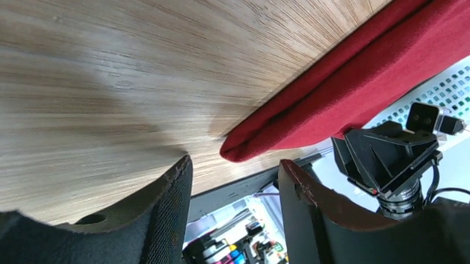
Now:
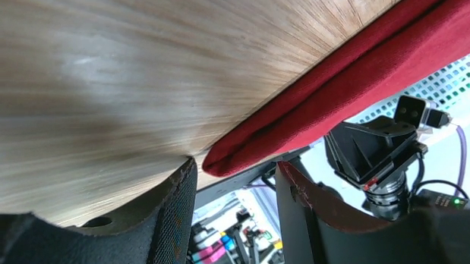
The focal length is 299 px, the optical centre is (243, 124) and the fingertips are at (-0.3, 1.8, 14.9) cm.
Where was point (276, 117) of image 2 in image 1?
[291, 102]
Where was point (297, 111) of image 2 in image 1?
[311, 96]
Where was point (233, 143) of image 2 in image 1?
[250, 129]
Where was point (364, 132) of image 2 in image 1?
[383, 141]
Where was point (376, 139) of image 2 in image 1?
[395, 149]
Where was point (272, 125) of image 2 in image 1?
[288, 111]
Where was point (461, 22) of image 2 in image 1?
[467, 12]
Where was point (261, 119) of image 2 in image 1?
[277, 104]
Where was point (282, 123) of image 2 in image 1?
[297, 108]
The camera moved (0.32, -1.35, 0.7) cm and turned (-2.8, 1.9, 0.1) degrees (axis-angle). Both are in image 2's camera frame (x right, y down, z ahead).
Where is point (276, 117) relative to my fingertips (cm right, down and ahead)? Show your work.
Same point in image 1: (291, 102)
Lens distortion: small
With the camera's turn undone = (291, 102) rotated by (2.8, -1.9, -0.1) degrees = (281, 87)
Parallax in y = 87 − 117 = -30 px
Pixels from centre = 87 − 124 = -37 px
Depth = (focal length × move down − pixels from centre × move ahead) ÷ parallax = (299 × (-1.35) − (-37) × 0.7) ÷ (-30) = (-403.65 − (-25.9)) ÷ (-30) = -377.75 ÷ (-30) = 12.6 cm
Right of the camera = (x − centre x) × depth ÷ focal length = (276 − 243) × 12.6 ÷ 299 = 1.4 cm
Down from the camera = (y − centre y) × depth ÷ focal length = (117 − 124) × 12.6 ÷ 299 = -0.3 cm
Offset = (right, down, depth) − fingertips = (1.4, -0.3, 12.6) − (-0.3, 1.8, 14.9) = (1.7, -2.1, -2.3) cm
Between the fingers? no
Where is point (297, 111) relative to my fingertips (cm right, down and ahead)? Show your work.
Same point in image 1: (311, 96)
Lens distortion: small
With the camera's turn undone = (311, 96) rotated by (2.8, -1.9, -0.1) degrees = (301, 81)
Parallax in y = 81 − 111 = -30 px
Pixels from centre = 81 − 124 = -43 px
Depth = (focal length × move down − pixels from centre × move ahead) ÷ parallax = (299 × (-1.35) − (-43) × 0.7) ÷ (-30) = (-403.65 − (-30.1)) ÷ (-30) = -373.55 ÷ (-30) = 12.5 cm
Right of the camera = (x − centre x) × depth ÷ focal length = (297 − 243) × 12.5 ÷ 299 = 2.3 cm
Down from the camera = (y − centre y) × depth ÷ focal length = (111 − 124) × 12.5 ÷ 299 = -0.5 cm
Offset = (right, down, depth) − fingertips = (2.3, -0.5, 12.5) − (-0.3, 1.8, 14.9) = (2.6, -2.3, -2.4) cm
Between the fingers? no
